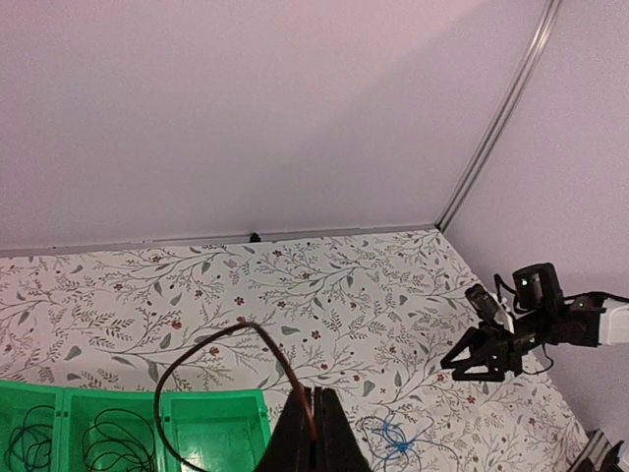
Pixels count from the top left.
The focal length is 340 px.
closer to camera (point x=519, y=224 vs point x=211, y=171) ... point x=211, y=171
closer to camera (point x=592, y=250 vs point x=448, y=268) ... point x=592, y=250
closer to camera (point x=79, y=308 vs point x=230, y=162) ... point x=79, y=308
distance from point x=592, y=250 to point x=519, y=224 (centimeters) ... 20.7
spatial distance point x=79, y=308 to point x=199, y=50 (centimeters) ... 44.0
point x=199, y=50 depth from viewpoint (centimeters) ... 41.6
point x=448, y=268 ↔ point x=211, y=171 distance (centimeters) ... 59.7
